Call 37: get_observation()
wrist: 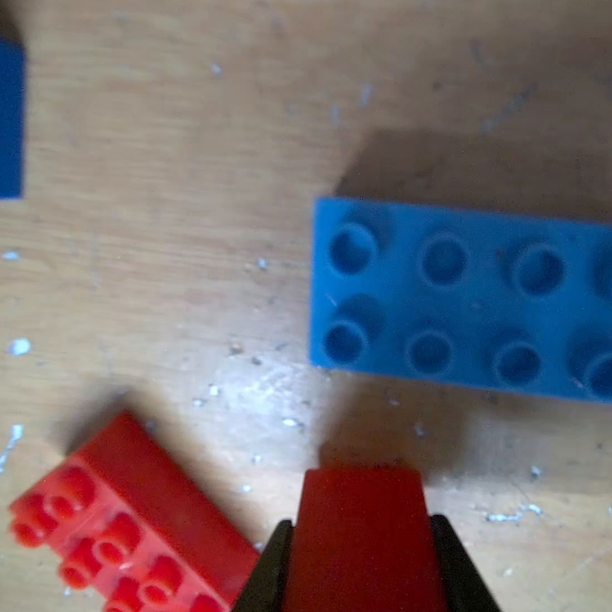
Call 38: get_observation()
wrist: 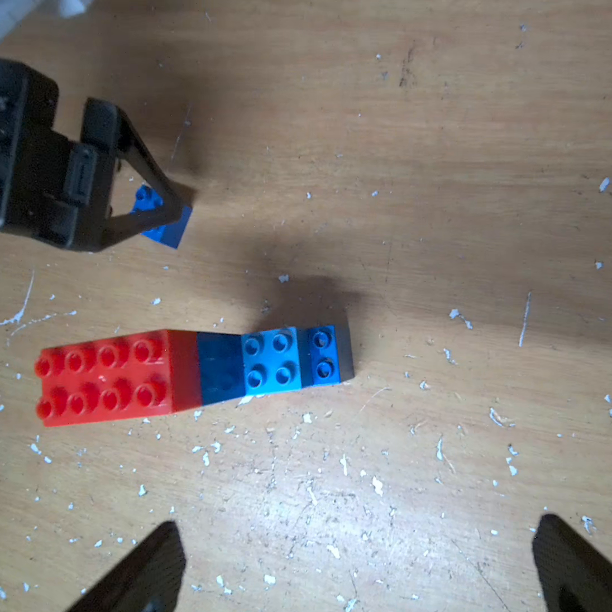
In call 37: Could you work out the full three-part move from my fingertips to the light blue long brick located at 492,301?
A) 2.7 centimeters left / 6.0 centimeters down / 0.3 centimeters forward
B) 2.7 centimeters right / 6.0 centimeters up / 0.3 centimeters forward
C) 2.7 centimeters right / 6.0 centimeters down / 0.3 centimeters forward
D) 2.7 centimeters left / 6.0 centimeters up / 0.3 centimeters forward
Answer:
B) 2.7 centimeters right / 6.0 centimeters up / 0.3 centimeters forward
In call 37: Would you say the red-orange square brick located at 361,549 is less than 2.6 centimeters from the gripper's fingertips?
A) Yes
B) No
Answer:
A) Yes
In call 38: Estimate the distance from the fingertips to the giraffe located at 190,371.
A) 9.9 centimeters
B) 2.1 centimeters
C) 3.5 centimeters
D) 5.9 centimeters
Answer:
A) 9.9 centimeters
